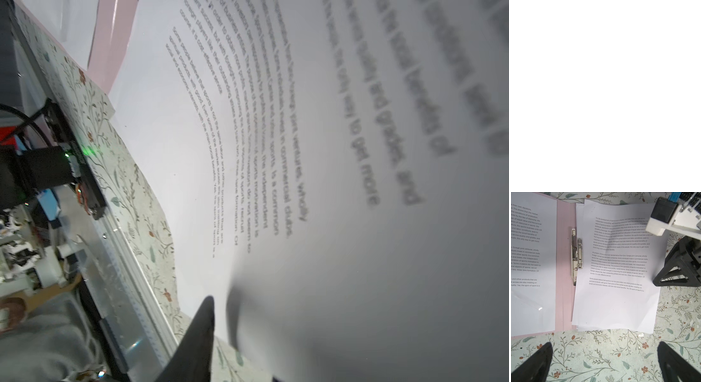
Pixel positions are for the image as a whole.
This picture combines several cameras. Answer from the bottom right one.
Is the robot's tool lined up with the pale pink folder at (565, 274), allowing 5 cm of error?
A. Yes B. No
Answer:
B
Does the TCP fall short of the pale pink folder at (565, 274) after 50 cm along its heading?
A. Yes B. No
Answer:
B
